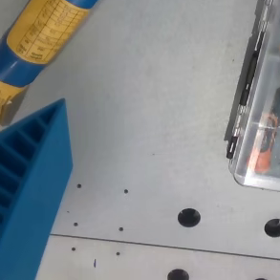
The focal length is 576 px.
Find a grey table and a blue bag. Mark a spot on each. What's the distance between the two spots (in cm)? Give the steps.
Grey table: pixel (166, 14), depth: about 39.0 cm
Blue bag: pixel (34, 44), depth: about 36.3 cm
Difference across the image: about 8.6 cm
Depth difference = 39.0 - 36.3 = 2.7 cm
Distance = sqrt(difference across the image^2 + depth difference^2) = sqrt(8.6^2 + 2.7^2) = 9.0 cm
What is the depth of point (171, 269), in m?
0.49
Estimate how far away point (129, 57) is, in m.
0.41
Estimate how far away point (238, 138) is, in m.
0.42
